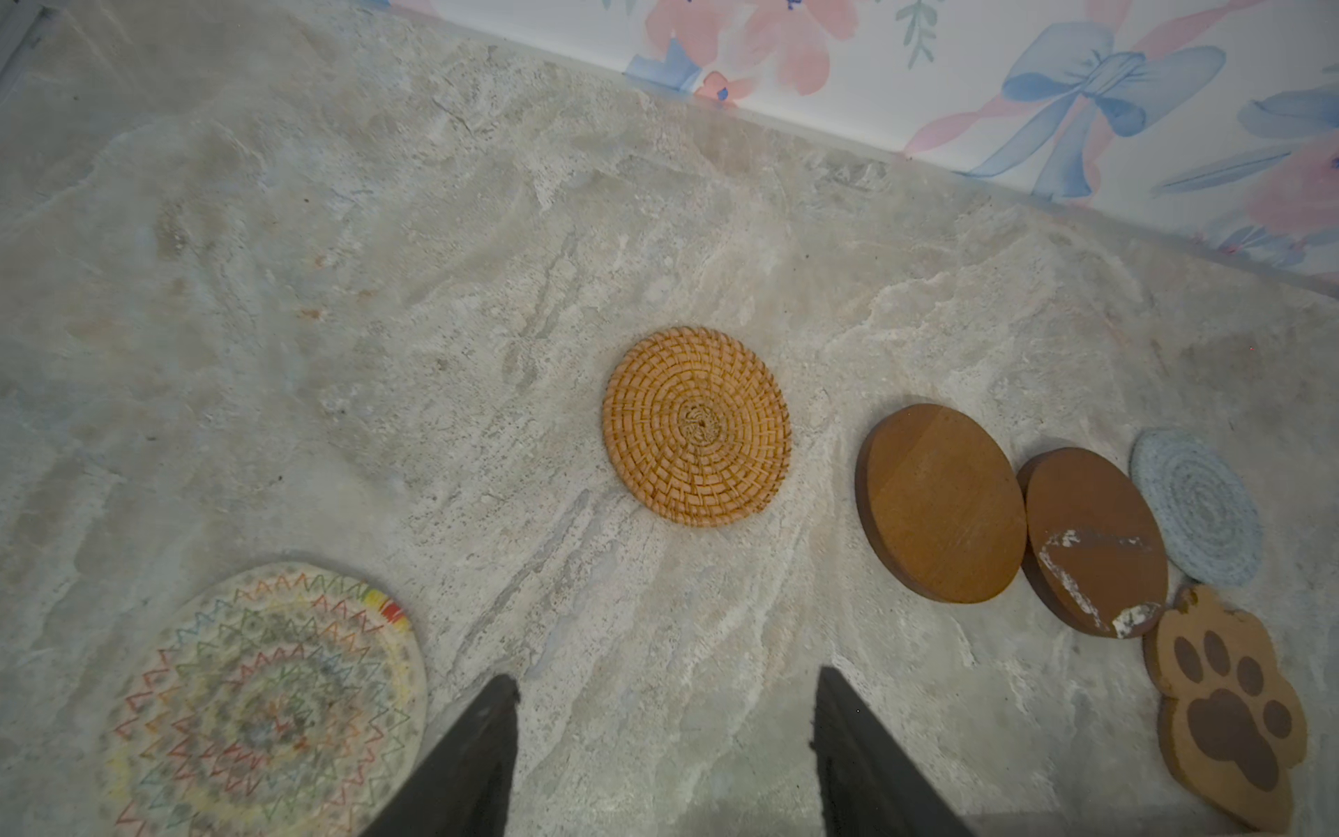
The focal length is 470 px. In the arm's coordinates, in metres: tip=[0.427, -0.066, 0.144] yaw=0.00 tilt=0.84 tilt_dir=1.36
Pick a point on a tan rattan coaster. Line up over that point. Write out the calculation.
Tan rattan coaster: pixel (694, 405)
Going straight down, the gripper lands at: (590, 653)
Error right in the image ≈ 0.052 m
Error up in the image ≈ 0.115 m
Image right, in the arm's axes = (cos(yaw), sin(yaw)) = (cos(0.00), sin(0.00)) = (1.000, 0.000)
Image up, in the arm's axes = (-sin(yaw), cos(yaw)) = (0.000, 1.000)
Move = error right × image right + error up × image up = 0.052 × (1.000, 0.000) + 0.115 × (0.000, 1.000) = (0.052, 0.115) m
Goal = tip + move = (0.427, -0.066) + (0.052, 0.115) = (0.479, 0.049) m
Distance to move = √(0.052² + 0.115²) = 0.126 m
Lined up before moving (within 0.02 m)? 0.126 ≥ 0.02, so no
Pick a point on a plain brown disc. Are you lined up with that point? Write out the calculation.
Plain brown disc: pixel (936, 486)
Going straight down, the gripper lands at: (590, 653)
Error right in the image ≈ 0.197 m
Error up in the image ≈ 0.079 m
Image right, in the arm's axes = (cos(yaw), sin(yaw)) = (cos(0.00), sin(0.00)) = (1.000, 0.000)
Image up, in the arm's axes = (-sin(yaw), cos(yaw)) = (0.000, 1.000)
Move = error right × image right + error up × image up = 0.197 × (1.000, 0.000) + 0.079 × (0.000, 1.000) = (0.197, 0.079) m
Goal = tip + move = (0.427, -0.066) + (0.197, 0.079) = (0.624, 0.013) m
Distance to move = √(0.197² + 0.079²) = 0.212 m
Lined up (within 0.02 m)? 0.212 ≥ 0.02, so no
